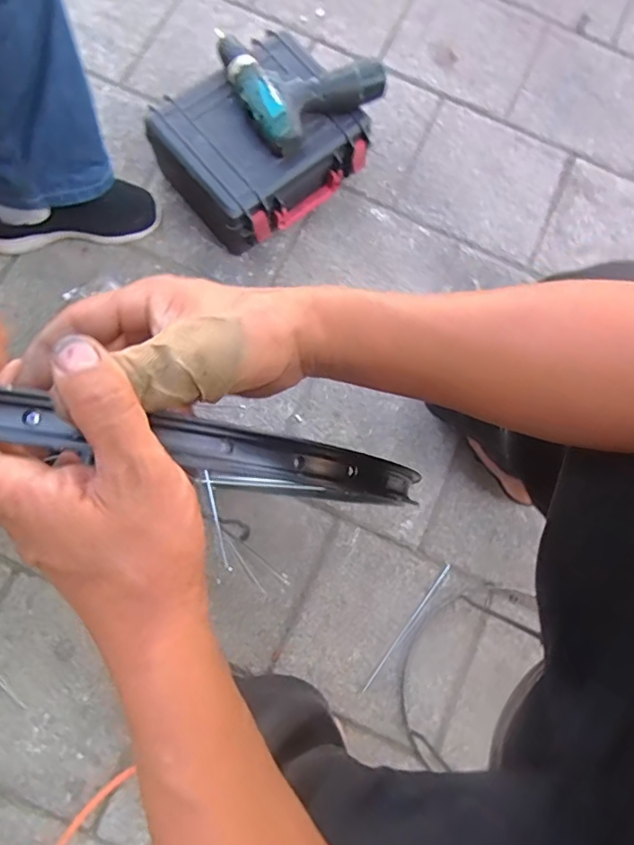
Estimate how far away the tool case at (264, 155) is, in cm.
81.8
